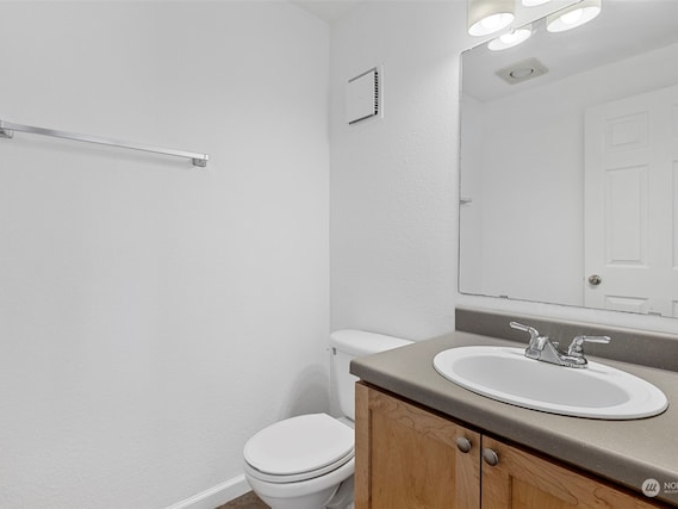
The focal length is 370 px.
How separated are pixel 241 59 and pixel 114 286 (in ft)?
3.71

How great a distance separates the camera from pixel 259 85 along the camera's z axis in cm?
176

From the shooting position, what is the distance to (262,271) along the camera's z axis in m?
1.78

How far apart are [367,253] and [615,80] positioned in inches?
44.7

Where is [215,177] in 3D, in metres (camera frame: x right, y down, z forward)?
(-0.54, -0.34, 1.62)

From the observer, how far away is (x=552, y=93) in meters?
1.23

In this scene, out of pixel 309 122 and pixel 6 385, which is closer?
pixel 6 385

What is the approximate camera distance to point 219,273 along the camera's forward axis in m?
1.65

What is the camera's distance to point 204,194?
5.23 ft

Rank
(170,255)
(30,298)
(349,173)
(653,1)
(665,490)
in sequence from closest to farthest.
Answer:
1. (665,490)
2. (653,1)
3. (30,298)
4. (170,255)
5. (349,173)

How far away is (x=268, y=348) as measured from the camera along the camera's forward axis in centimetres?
181

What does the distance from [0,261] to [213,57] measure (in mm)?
1108

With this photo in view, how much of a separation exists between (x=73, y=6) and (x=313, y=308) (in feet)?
5.09

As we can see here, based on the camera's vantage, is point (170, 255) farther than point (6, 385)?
Yes

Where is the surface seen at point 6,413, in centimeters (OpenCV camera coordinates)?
(-105, 50, 119)

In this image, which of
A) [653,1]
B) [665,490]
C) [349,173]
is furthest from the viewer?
[349,173]

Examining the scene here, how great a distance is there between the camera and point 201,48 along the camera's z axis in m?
1.58

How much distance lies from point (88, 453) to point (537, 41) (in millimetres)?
2154

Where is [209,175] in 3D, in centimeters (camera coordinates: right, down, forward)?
(-56, -34, 161)

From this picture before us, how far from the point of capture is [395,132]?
168 cm

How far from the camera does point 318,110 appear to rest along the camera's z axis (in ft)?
6.53

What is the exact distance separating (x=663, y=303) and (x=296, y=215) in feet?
4.87
